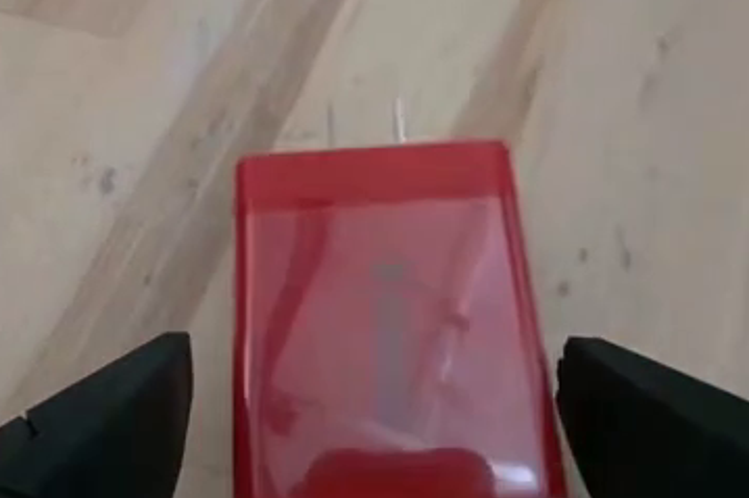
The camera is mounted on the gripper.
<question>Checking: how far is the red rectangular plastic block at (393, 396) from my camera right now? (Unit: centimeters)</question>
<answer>8.9 cm</answer>
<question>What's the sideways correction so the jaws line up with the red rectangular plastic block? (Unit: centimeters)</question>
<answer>0.1 cm to the right</answer>
